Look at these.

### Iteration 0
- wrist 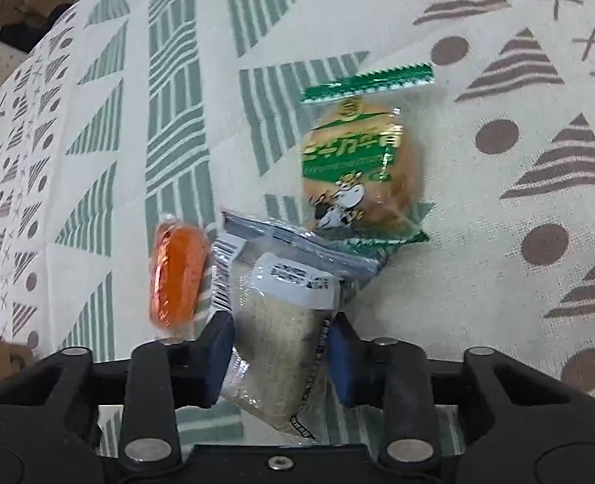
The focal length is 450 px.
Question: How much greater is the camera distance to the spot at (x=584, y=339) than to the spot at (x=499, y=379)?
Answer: ~0.038 meters

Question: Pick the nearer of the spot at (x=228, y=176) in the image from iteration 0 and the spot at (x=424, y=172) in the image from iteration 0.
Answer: the spot at (x=424, y=172) in the image from iteration 0

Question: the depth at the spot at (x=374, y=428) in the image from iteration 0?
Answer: ~0.146 meters


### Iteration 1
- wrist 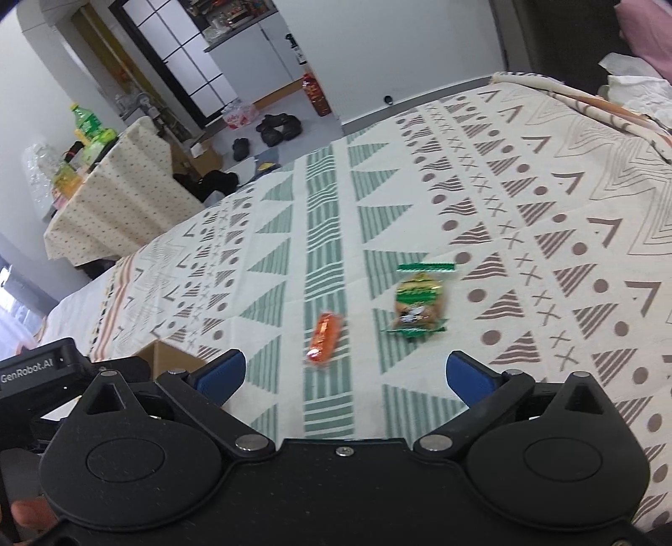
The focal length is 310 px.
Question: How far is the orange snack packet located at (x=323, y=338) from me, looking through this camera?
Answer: ~0.307 meters

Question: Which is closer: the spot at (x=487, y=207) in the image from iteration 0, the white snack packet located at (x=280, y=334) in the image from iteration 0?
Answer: the white snack packet located at (x=280, y=334) in the image from iteration 0


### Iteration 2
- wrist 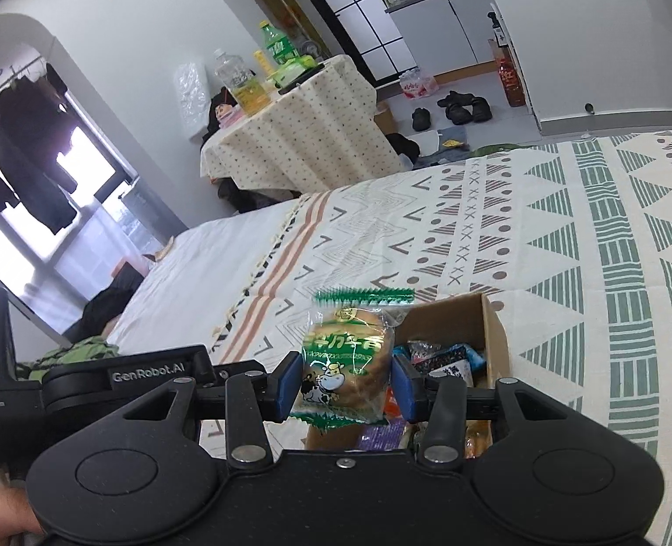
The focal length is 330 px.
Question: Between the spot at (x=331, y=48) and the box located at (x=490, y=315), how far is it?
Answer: ~3.391 meters

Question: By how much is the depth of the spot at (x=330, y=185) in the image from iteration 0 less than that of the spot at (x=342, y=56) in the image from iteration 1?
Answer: 1.031 meters

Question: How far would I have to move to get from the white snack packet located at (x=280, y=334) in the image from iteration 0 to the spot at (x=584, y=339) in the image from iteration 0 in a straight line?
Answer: ~0.098 meters

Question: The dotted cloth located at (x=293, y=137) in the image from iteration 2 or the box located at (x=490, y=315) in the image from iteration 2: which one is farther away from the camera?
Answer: the dotted cloth

